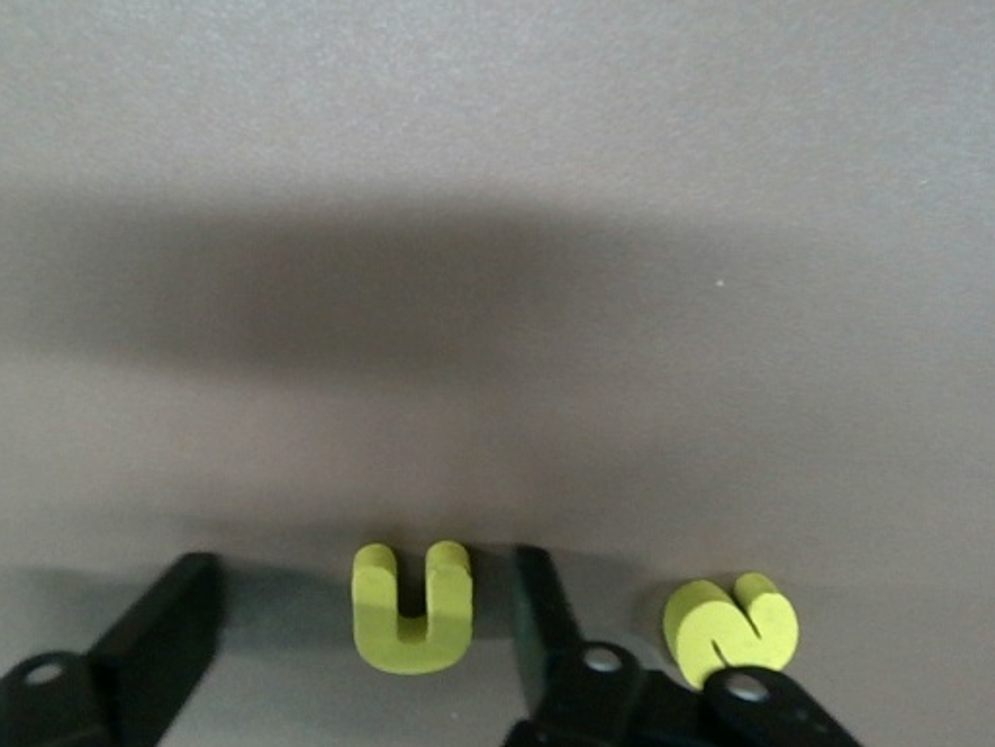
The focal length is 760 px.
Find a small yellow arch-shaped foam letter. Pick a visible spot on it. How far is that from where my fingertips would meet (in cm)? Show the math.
Where the fingertips would meet: pixel (361, 583), depth: about 16.4 cm
Small yellow arch-shaped foam letter: pixel (716, 631), depth: about 14.7 cm
Ahead = object depth - fingertip depth = 14.7 - 16.4 = -1.7 cm
Right of the fingertips: about 7.1 cm
Down from the fingertips: about 0.3 cm
Straight-line distance = sqrt(ahead^2 + right^2 + down^2) = sqrt((-1.7)^2 + 7.1^2 + 0.3^2) = 7.3 cm
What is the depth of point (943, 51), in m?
0.130
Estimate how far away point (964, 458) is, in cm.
14.8
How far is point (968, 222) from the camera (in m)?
0.137
